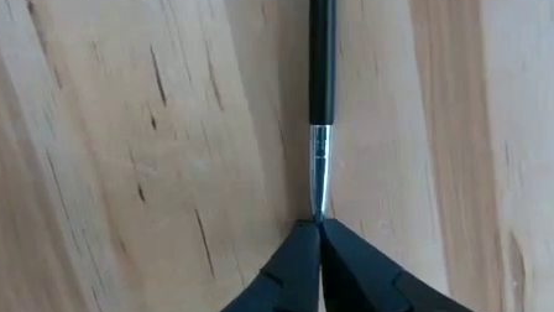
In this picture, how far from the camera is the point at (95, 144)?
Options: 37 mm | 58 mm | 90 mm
90 mm

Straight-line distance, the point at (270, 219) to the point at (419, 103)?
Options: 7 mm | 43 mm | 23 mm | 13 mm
43 mm

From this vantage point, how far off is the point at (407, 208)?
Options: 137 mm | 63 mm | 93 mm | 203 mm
93 mm

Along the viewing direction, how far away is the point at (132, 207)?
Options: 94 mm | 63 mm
94 mm

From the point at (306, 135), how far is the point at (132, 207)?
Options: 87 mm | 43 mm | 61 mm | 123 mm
43 mm

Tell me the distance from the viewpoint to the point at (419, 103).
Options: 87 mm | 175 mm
87 mm

